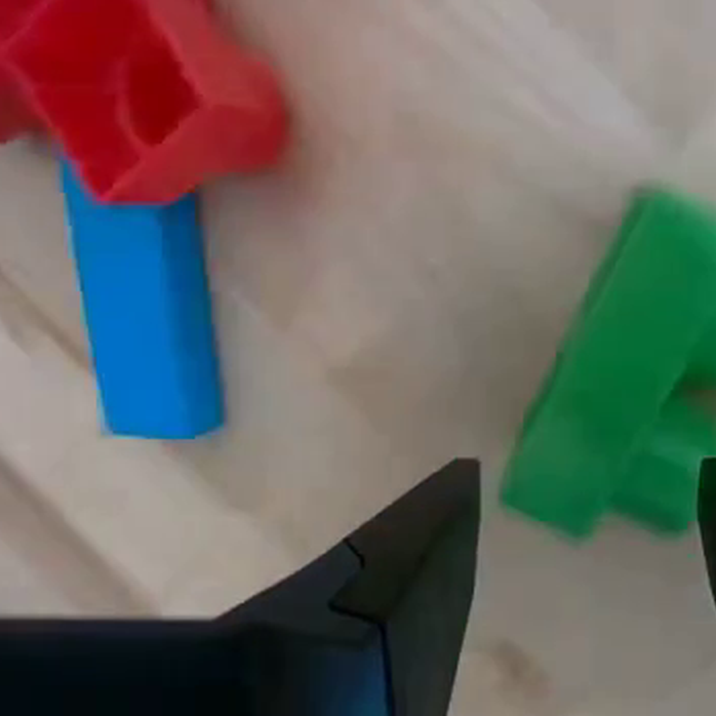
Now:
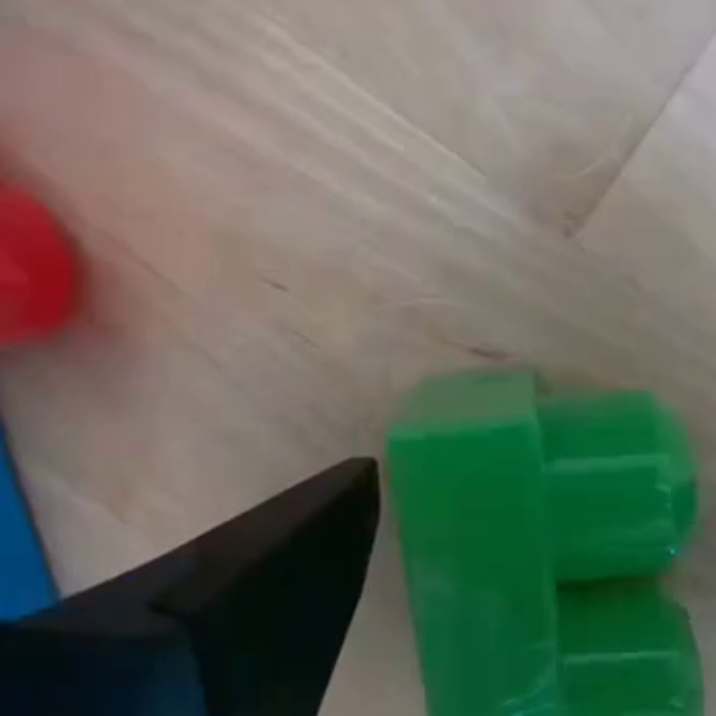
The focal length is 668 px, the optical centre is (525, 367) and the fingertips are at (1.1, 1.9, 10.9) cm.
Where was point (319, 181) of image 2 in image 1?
[492, 83]
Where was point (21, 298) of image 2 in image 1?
[262, 131]
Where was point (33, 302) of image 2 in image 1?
[256, 138]
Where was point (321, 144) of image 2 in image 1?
[502, 55]
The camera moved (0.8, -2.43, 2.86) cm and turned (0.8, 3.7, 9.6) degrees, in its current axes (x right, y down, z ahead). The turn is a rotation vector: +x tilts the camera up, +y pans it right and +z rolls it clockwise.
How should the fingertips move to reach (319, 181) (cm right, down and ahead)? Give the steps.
Same point in image 1: (492, 83)
Lens distortion: small
Without the rotation = (492, 83) rotated by (-0.8, -3.7, -9.6) degrees = (403, 105)
Disparity in x = 403 − 319 = 84 px
Pixels from centre = 403 − 525 = -122 px
Depth = (focal length × move right − pixels from centre × move ahead) ÷ disparity = (668 × 0.8 − (-122) × 2.86) ÷ 84 = (534.4 − (-348.92)) ÷ 84 = 883.32 ÷ 84 = 10.5 cm
Right of the camera = (x − centre x) × depth ÷ focal length = (319 − 525) × 10.5 ÷ 668 = -3.2 cm
Down from the camera = (y − centre y) × depth ÷ focal length = (181 − 367) × 10.5 ÷ 668 = -2.9 cm
Offset = (right, down, depth) − fingertips = (-3.2, -2.9, 10.5) − (1.1, 1.9, 10.9) = (-4.3, -4.8, -0.4) cm
Between the fingers? no
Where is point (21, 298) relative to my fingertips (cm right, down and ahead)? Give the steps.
Same point in image 1: (262, 131)
Lens distortion: small
Without the rotation = (262, 131) rotated by (-0.8, -3.7, -9.6) degrees = (176, 186)
Disparity in x = 176 − 21 = 155 px
Pixels from centre = 176 − 525 = -349 px
Depth = (focal length × move right − pixels from centre × move ahead) ÷ disparity = (668 × 0.8 − (-349) × 2.86) ÷ 155 = (534.4 − (-998.14)) ÷ 155 = 1532.54 ÷ 155 = 9.9 cm
Right of the camera = (x − centre x) × depth ÷ focal length = (21 − 525) × 9.9 ÷ 668 = -7.5 cm
Down from the camera = (y − centre y) × depth ÷ focal length = (298 − 367) × 9.9 ÷ 668 = -1.0 cm
Offset = (right, down, depth) − fingertips = (-7.5, -1.0, 9.9) − (1.1, 1.9, 10.9) = (-8.6, -2.9, -1.0) cm
Between the fingers? no
